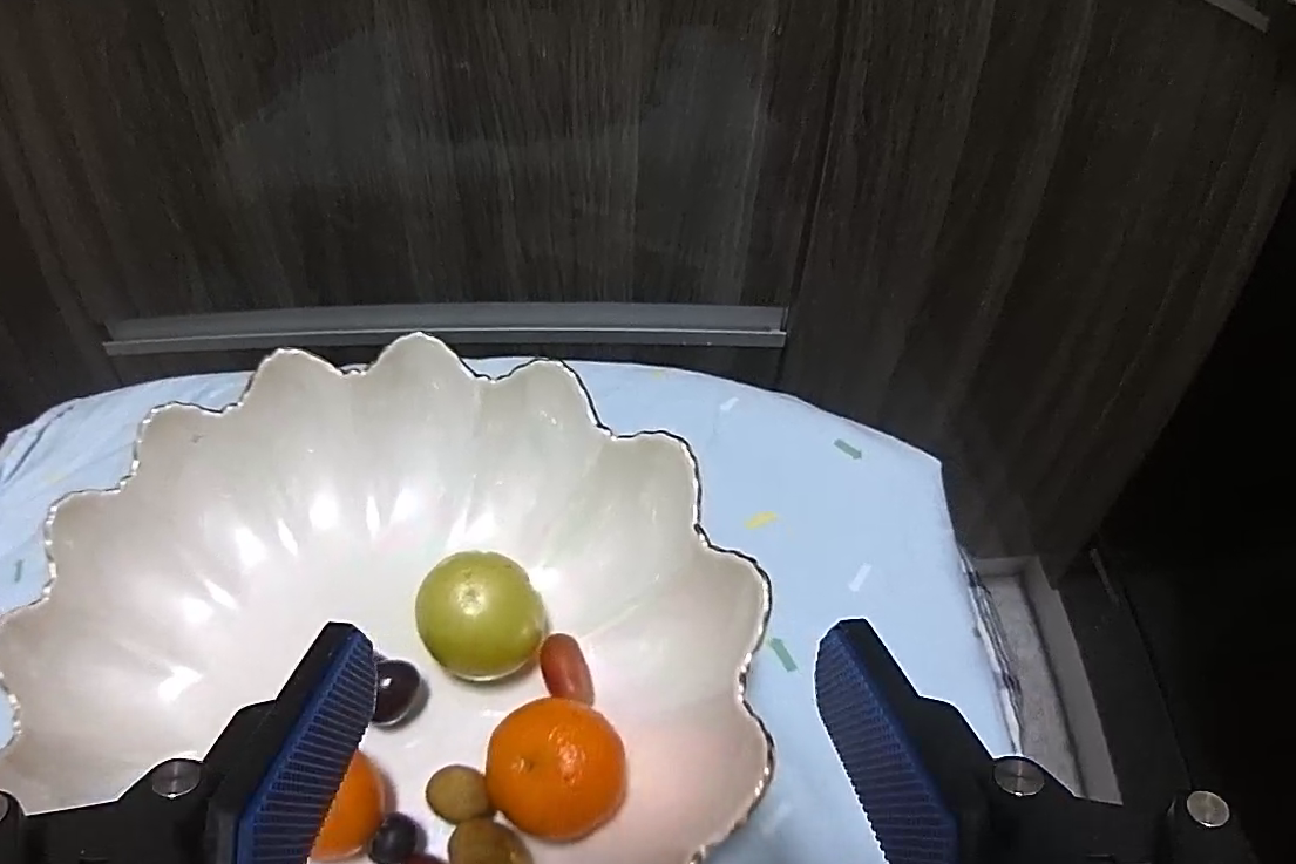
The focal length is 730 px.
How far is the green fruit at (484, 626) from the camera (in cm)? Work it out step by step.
Physical size ~ 4.8 cm
Edge pixels: (449, 556), (508, 674)
Size in the image = sqrt((508 - 449)**2 + (674 - 556)**2) = 132 px
Depth = focal length * physical size / size in the image = 730 * 4.8 / 132 = 26.5 cm
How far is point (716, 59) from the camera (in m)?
0.385
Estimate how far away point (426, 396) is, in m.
0.307
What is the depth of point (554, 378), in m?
0.293
